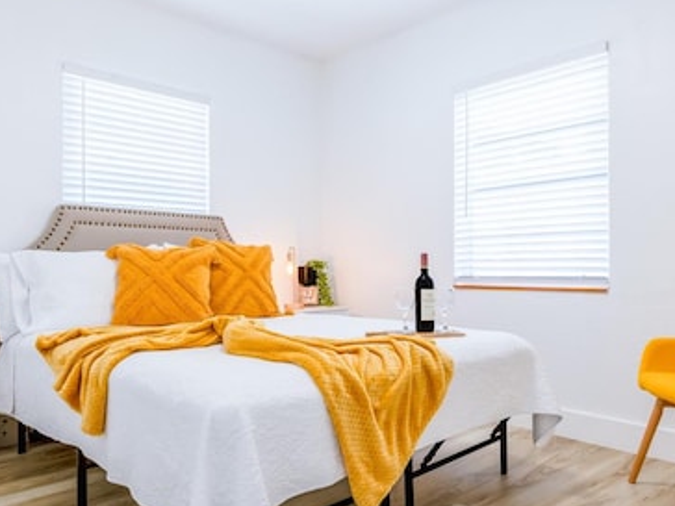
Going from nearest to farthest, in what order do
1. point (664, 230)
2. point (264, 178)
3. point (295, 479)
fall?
point (295, 479) → point (664, 230) → point (264, 178)

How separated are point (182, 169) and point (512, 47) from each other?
2193mm

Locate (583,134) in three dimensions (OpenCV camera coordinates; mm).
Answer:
(1325, -636, 3269)

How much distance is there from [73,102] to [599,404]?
338 cm

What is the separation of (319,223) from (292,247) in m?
0.36

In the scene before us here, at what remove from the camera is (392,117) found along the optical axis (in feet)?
14.1

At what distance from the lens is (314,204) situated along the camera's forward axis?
15.8 ft

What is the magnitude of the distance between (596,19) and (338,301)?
257 cm

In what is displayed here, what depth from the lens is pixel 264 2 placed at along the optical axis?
3.87m

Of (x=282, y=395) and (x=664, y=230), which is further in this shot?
(x=664, y=230)

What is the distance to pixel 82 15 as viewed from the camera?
142 inches

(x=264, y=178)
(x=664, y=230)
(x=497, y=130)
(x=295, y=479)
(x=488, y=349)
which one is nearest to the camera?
(x=295, y=479)

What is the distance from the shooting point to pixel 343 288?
4649mm

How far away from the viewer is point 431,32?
4.07m

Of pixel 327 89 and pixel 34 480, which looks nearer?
pixel 34 480

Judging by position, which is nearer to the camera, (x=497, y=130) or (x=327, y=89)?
(x=497, y=130)

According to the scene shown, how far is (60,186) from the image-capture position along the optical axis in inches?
137

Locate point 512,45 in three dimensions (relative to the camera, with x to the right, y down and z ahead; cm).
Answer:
(103, -122, 359)

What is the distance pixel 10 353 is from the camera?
284cm

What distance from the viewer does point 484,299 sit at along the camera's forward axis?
3688mm

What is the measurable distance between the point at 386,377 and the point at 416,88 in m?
2.75

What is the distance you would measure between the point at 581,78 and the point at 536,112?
0.95 ft

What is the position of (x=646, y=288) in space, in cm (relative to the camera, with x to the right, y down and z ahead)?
(154, 18, 299)
